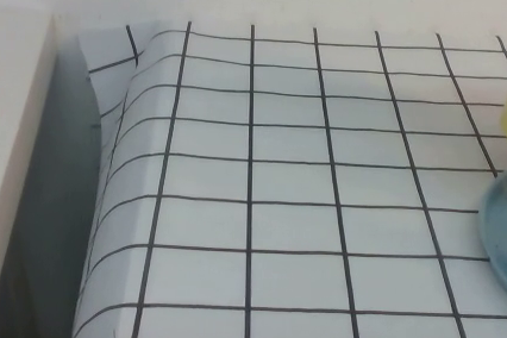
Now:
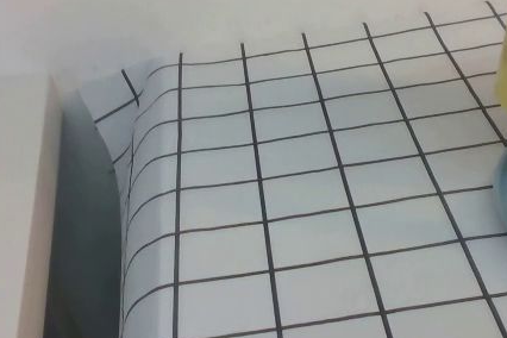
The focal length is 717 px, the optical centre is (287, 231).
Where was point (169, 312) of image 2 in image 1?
[139, 272]
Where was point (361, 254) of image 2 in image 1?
[340, 251]
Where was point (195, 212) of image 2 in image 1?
[181, 179]
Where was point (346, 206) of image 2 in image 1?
[332, 203]
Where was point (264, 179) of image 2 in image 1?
[255, 160]
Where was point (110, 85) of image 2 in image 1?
[111, 38]
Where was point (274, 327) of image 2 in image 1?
[243, 307]
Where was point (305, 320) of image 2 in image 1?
[275, 305]
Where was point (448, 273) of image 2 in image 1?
[421, 286]
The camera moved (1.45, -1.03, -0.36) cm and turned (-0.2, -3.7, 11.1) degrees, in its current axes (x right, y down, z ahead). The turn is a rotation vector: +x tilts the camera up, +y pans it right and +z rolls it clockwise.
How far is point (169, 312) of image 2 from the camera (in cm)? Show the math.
Same point in image 1: (139, 272)
Lens distortion: small
Corrected for the turn = (139, 272) rotated by (0.2, 3.7, -11.1) degrees = (197, 292)
Shift in x = 197 - 169 = 28 px
Pixels from centre = 197 - 287 = -90 px
Depth = (focal length * move right - pixels from centre * move ahead) / shift = (717 * 1.45 - (-90) * (-0.36)) / 28 = (1039.65 - 32.4) / 28 = 1007.25 / 28 = 36.0 cm
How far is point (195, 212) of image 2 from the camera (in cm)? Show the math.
Same point in image 1: (181, 179)
Lens distortion: small
Corrected for the turn = (181, 179) rotated by (0.2, 3.7, -11.1) degrees = (219, 194)
Shift in x = 219 - 195 = 24 px
Pixels from centre = 219 - 287 = -68 px
Depth = (focal length * move right - pixels from centre * move ahead) / shift = (717 * 1.45 - (-68) * (-0.36)) / 24 = (1039.65 - 24.48) / 24 = 1015.17 / 24 = 42.3 cm
